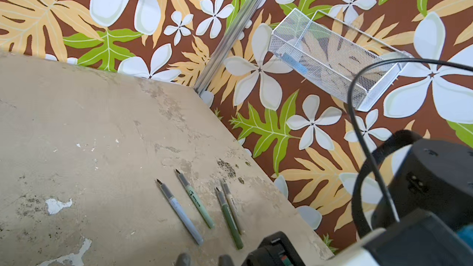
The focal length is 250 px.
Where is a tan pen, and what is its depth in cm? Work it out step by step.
Location: (226, 188)
Edge pixels: (222, 179), (242, 233)
Apparent span = √((242 - 222)² + (233 - 179)²) = 58 px
Physical span ≈ 11.6 cm
Depth = focal length · physical span / apparent span = 250 · 11.6 / 58 = 50.0 cm
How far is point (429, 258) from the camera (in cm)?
7.3
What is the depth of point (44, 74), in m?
0.475
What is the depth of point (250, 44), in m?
0.833
